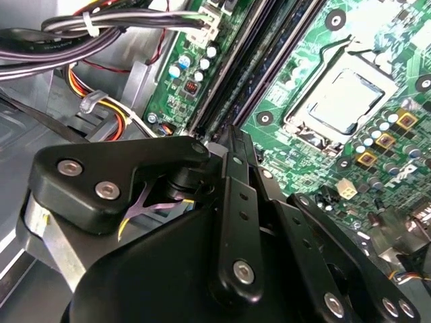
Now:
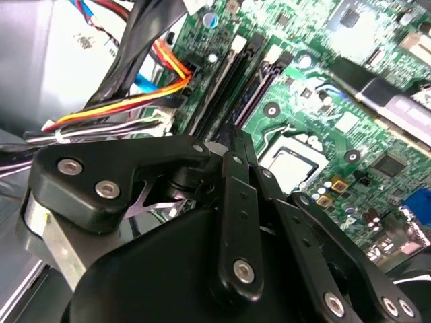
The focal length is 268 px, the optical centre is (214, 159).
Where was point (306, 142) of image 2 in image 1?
[374, 62]
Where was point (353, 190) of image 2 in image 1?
[419, 129]
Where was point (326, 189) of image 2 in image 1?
[390, 124]
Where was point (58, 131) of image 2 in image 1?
[87, 14]
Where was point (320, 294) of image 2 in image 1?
on the gripper
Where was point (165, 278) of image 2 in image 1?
on the gripper
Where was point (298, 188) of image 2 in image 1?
[356, 124]
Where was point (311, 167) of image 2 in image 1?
[376, 95]
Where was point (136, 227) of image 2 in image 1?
hidden
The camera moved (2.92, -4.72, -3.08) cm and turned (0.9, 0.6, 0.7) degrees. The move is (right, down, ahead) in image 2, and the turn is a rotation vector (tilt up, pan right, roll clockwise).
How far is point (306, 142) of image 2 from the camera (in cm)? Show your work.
Same point in image 1: (374, 62)
Lens distortion: small
Corrected for the turn = (374, 62) rotated by (-0.9, -0.6, -0.7) degrees = (368, 65)
Disparity in y = 65 - 142 = -77 px
Pixels from centre = 65 - 159 = -94 px
Depth = (focal length · move down - pixels from centre · move ahead) / disparity = (268 · (-4.72) - (-94) · (-3.08)) / (-77) = (-1264.96 - 289.52) / (-77) = -1554.48 / (-77) = 20.2 cm
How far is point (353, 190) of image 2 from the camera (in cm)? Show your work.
Same point in image 1: (419, 129)
Lens distortion: small
Corrected for the turn = (419, 129) rotated by (-0.9, -0.6, -0.7) degrees = (414, 131)
Disparity in x = 414 - 353 = 61 px
Pixels from centre = 414 - 214 = 200 px
Depth = (focal length · move right - pixels from centre · move ahead) / disparity = (268 · 2.92 - 200 · (-3.08)) / 61 = (782.56 - (-616)) / 61 = 1398.56 / 61 = 22.9 cm
